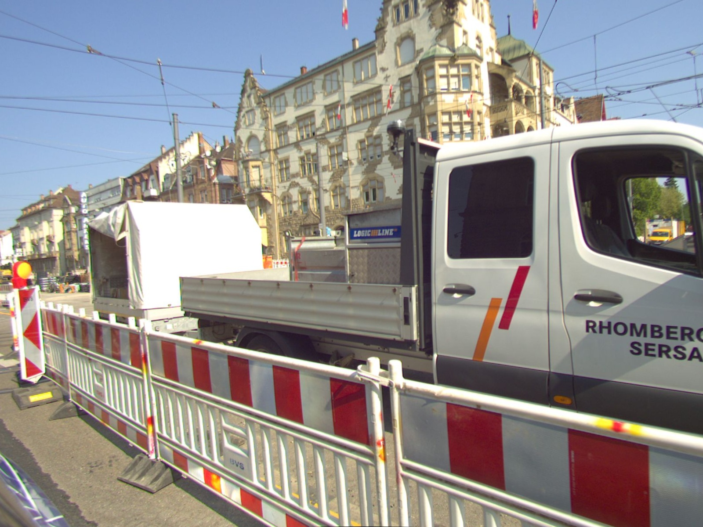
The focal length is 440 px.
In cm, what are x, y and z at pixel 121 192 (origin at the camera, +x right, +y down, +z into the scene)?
(-3904, -1173, 7602)

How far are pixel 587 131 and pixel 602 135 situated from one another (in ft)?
0.28

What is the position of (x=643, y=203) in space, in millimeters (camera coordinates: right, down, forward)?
(1550, -307, 2276)

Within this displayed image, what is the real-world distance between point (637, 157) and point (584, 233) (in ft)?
1.83

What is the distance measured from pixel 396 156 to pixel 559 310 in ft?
4.90

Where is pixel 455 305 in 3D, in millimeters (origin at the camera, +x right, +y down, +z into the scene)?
(731, 284, 3047)

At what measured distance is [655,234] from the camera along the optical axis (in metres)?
2.30

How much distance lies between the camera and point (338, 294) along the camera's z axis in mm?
3676

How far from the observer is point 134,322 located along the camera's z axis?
7140 millimetres

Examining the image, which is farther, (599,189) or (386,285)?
(386,285)

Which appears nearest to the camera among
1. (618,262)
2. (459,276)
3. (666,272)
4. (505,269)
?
(666,272)

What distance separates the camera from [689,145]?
221 cm

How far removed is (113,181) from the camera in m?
77.6

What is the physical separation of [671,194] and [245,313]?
3.73 m

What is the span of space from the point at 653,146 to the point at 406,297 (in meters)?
1.77

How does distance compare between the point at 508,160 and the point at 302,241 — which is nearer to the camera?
the point at 508,160

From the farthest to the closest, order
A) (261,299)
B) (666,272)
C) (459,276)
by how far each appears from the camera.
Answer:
(261,299), (459,276), (666,272)

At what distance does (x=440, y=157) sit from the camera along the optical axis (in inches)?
132

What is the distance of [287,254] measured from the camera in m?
4.86

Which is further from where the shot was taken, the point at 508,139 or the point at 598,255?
the point at 508,139

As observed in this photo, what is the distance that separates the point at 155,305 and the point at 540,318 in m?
5.82

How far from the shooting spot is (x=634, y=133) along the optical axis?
7.79 ft

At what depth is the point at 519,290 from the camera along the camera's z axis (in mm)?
2758
